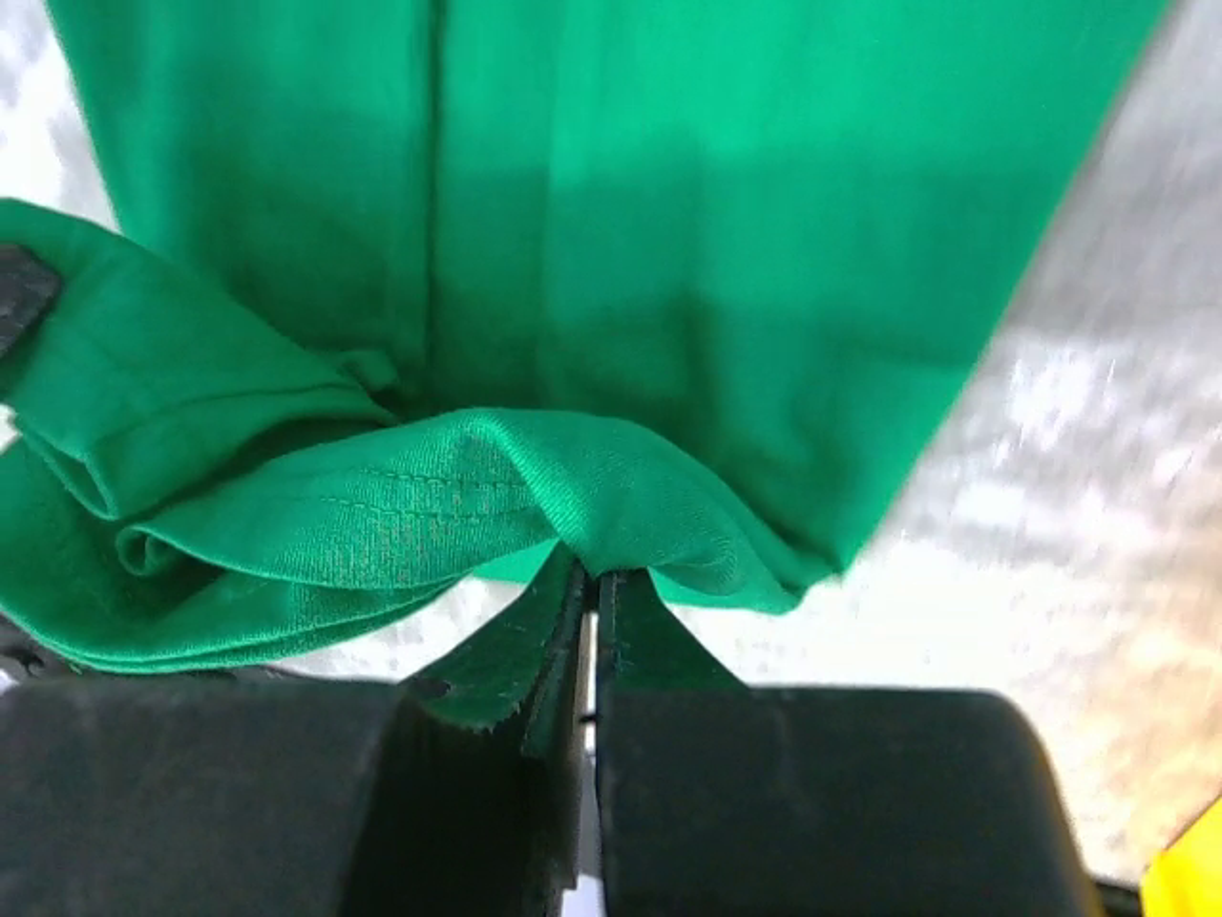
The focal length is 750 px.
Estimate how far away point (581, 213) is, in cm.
18.5
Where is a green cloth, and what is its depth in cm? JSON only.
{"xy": [634, 281], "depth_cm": 19.0}
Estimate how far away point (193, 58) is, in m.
0.187
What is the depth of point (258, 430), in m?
0.167
